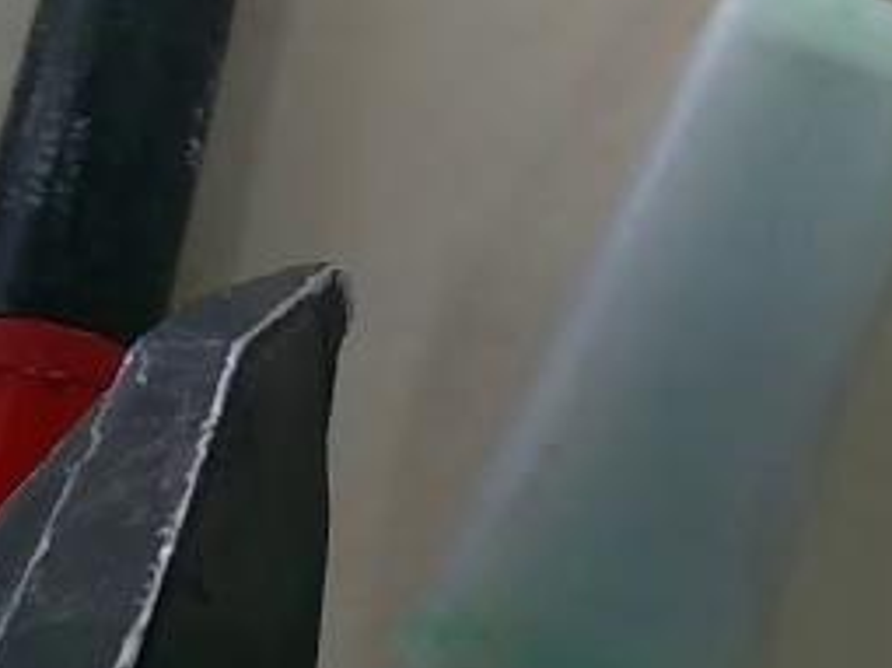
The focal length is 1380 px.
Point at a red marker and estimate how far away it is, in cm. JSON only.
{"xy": [92, 173], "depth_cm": 11.4}
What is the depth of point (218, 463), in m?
0.070
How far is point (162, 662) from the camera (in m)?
0.061
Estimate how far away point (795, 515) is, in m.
0.108
